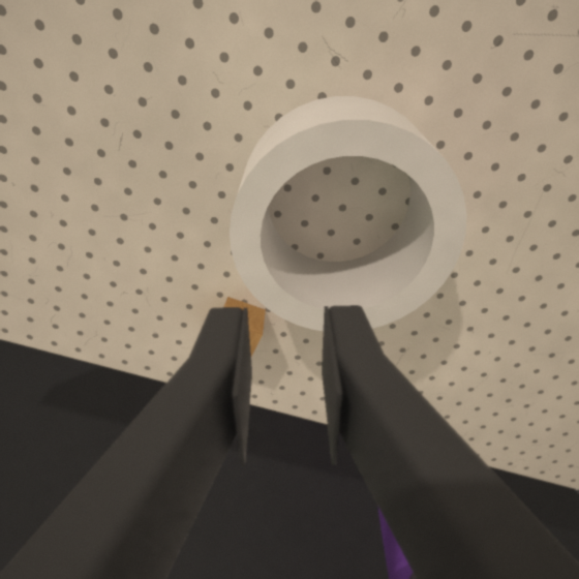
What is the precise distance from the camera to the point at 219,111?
0.205m

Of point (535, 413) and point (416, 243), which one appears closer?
point (416, 243)

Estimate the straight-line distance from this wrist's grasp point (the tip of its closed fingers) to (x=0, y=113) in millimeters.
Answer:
197

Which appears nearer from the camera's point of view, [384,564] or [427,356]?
[427,356]

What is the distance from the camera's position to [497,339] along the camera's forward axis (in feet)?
0.920

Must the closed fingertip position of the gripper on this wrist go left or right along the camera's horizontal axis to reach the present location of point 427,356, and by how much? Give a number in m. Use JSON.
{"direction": "right", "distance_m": 0.094}

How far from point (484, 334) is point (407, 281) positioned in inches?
4.26

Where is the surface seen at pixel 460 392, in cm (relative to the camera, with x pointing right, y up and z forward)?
(12.3, -7.4, 30.8)

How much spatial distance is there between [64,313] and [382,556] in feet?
1.907

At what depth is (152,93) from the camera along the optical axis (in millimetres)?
201

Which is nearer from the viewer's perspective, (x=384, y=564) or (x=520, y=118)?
(x=520, y=118)

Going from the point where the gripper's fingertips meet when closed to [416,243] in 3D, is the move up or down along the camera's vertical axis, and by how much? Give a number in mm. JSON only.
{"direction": "up", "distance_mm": 36}

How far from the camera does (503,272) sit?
0.252 m

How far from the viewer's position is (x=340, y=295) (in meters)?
0.222

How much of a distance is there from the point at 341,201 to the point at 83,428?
565 millimetres

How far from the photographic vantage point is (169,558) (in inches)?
2.83

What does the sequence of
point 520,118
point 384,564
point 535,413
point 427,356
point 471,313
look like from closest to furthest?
point 520,118
point 471,313
point 427,356
point 535,413
point 384,564

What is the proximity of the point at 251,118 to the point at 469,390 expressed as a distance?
236 millimetres

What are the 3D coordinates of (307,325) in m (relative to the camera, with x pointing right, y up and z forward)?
(0.009, -0.018, 0.216)

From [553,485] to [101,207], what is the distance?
1004 mm

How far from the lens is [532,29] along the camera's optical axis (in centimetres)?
18.4

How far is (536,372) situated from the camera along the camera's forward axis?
0.296 meters

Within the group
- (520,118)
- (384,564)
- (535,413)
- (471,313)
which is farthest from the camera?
(384,564)

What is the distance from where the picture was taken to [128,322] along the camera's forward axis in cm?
27.8

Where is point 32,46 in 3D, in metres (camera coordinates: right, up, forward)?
(-0.115, 0.109, 0.192)

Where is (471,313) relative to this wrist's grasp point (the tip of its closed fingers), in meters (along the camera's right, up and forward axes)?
(0.115, -0.002, 0.160)
